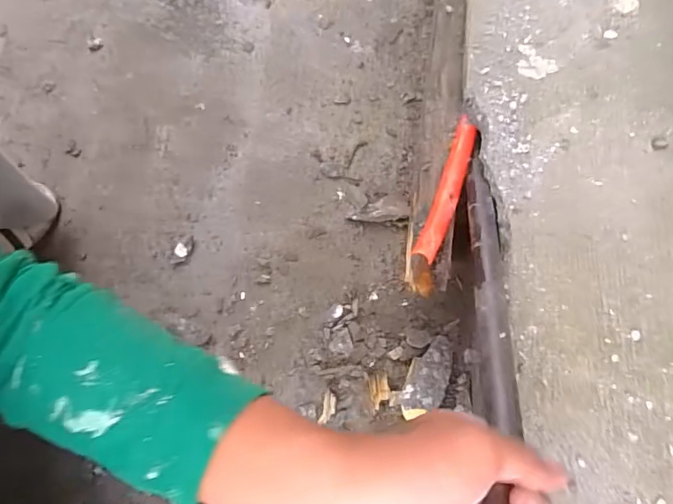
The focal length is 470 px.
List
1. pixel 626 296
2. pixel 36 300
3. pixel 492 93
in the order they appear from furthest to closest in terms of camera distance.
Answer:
pixel 492 93 → pixel 626 296 → pixel 36 300

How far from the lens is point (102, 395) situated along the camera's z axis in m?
0.26

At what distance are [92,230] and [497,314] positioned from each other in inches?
20.74

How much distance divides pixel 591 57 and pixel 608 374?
0.981 ft

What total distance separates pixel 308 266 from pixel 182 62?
1.297 ft

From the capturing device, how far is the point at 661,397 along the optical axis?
357mm

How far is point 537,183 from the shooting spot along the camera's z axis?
41.0cm

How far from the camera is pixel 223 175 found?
64.6 centimetres

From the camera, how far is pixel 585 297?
37.9 cm

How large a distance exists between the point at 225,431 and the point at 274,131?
16.83 inches

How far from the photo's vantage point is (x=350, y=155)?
581mm

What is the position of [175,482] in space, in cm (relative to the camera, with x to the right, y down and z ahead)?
(-8.5, 12.3, 24.8)

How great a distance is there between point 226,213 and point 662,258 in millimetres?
490

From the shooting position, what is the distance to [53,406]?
0.870 feet

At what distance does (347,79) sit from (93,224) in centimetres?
38.7

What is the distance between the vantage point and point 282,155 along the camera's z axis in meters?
0.58

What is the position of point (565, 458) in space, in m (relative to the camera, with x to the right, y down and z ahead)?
(0.169, 0.152, 0.345)

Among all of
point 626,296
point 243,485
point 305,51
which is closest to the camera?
point 243,485

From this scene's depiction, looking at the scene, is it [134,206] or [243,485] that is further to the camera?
[134,206]

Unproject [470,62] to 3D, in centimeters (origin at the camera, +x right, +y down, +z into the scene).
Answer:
(12.9, -18.3, 45.1)

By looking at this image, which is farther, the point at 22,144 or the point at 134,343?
the point at 22,144

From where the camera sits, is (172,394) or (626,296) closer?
(172,394)

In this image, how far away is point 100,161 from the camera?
2.133 feet
